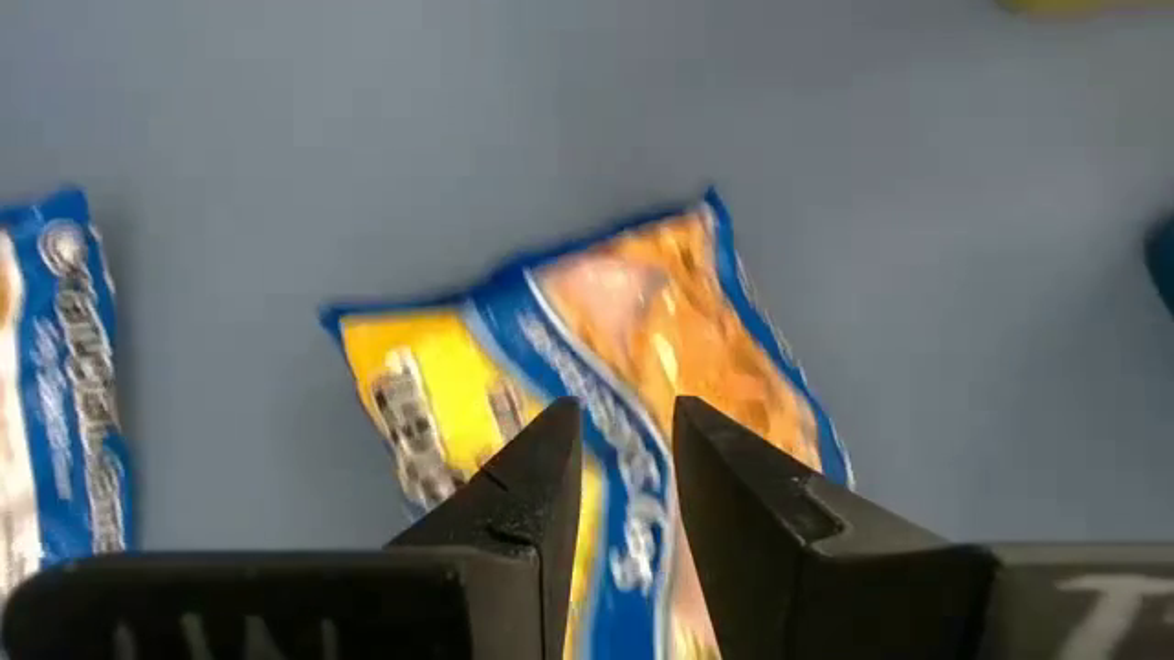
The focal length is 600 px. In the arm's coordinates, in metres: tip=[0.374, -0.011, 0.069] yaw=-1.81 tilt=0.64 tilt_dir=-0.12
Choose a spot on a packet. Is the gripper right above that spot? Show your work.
Packet: pixel (613, 319)
Where the gripper would land: (643, 444)
Error right in the picture ≈ -0.008 m
Error up in the picture ≈ 0.031 m
Picture right, in the arm's axes = (cos(yaw), sin(yaw)) = (cos(-1.81), sin(-1.81)) = (-0.237, -0.972)
Picture up, in the arm's axes = (-sin(yaw), cos(yaw)) = (0.972, -0.237)
Move = error right · picture right + error up · picture up = -0.008 · (-0.237, -0.972) + 0.031 · (0.972, -0.237) = (0.032, 0.000) m
Target = tip + move = (0.374, -0.011) + (0.032, 0.000) = (0.406, -0.011) m
Distance to move = √(0.032² + 0.000²) = 0.032 m
Lined up (within 0.02 m)? 0.032 ≥ 0.02, so no
